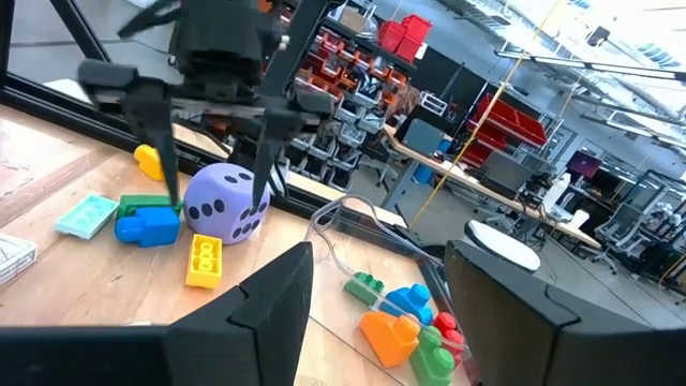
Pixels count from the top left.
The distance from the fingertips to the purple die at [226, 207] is 341 millimetres.
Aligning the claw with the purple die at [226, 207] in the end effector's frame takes 153 millimetres to the left and 104 millimetres down.
